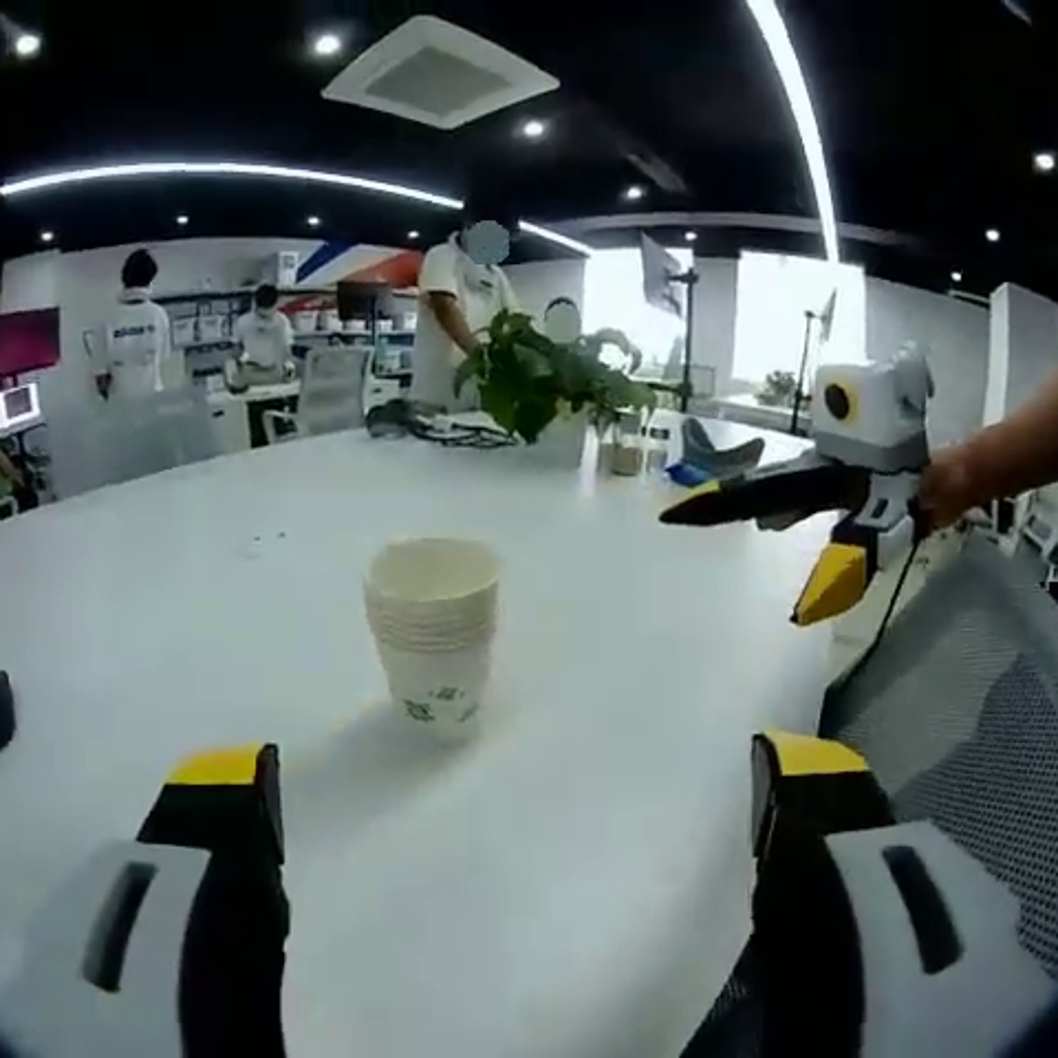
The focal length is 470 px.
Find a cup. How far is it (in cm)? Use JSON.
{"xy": [417, 629], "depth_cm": 21.8}
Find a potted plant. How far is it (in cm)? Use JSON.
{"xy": [549, 386], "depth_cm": 82.5}
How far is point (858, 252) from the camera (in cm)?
356.8
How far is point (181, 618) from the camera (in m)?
0.360
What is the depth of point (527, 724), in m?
0.290
